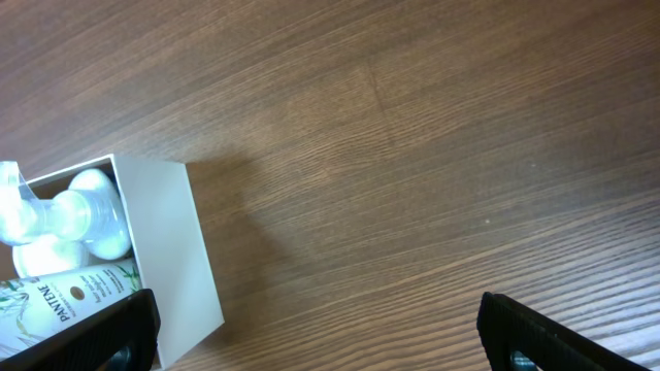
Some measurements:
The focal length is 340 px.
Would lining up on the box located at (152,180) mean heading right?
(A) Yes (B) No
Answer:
(B)
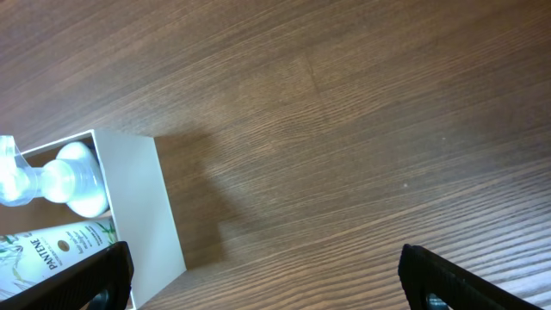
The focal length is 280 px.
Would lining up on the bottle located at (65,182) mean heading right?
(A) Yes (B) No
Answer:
(B)
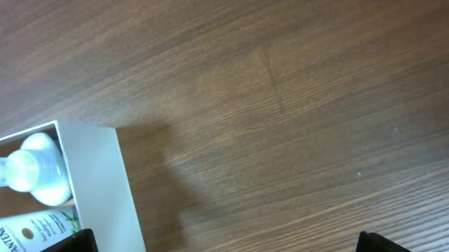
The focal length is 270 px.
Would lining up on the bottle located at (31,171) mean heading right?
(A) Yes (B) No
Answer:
(B)
